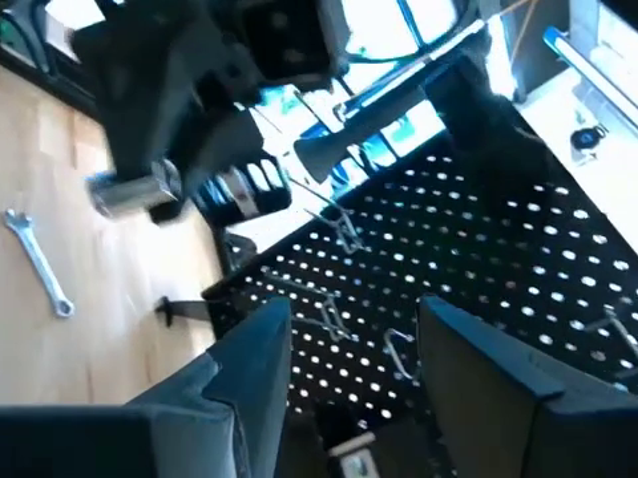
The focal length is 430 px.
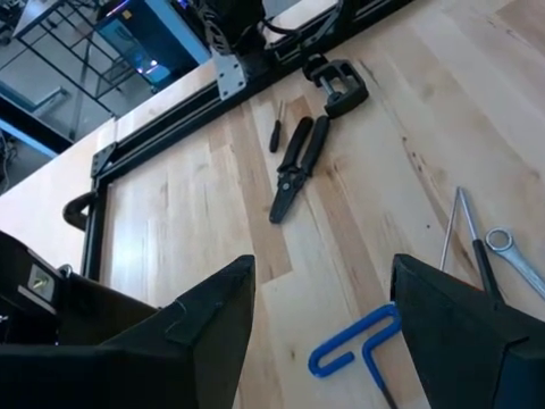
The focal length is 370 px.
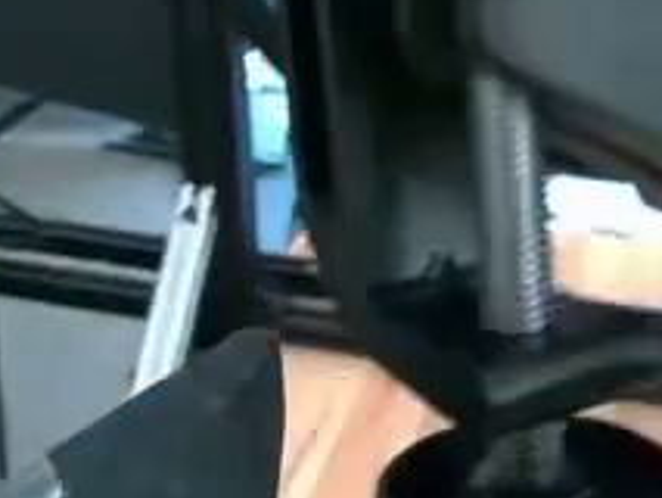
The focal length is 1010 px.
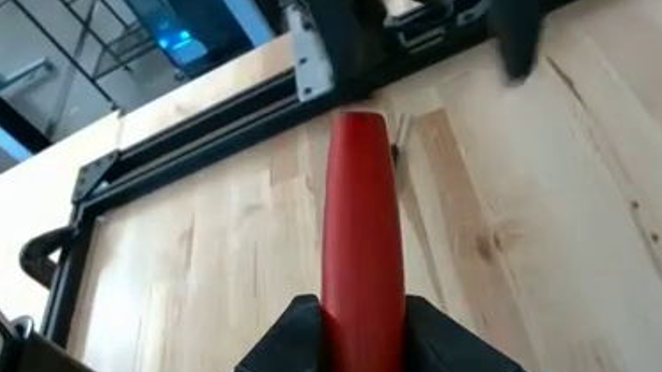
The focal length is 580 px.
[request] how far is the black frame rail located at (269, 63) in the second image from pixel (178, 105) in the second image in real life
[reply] 19.4 cm
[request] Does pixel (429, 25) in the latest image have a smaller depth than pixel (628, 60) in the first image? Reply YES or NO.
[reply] YES
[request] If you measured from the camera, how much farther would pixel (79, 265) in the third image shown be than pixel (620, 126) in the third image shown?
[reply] 59.9 cm
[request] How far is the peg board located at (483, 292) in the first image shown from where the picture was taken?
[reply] 37.8 cm
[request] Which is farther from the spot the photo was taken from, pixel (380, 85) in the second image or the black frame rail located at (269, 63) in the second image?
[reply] the black frame rail located at (269, 63) in the second image
